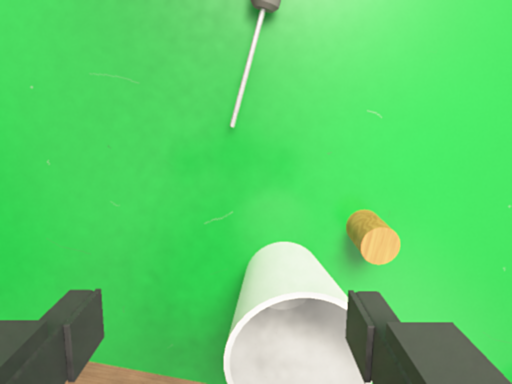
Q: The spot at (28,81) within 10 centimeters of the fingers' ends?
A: no
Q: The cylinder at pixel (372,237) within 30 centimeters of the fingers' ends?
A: yes
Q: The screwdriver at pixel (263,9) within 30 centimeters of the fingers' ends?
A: yes
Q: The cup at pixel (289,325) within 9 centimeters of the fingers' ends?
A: no
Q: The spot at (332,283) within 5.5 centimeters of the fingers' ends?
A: no
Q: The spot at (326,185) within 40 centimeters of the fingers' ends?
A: yes
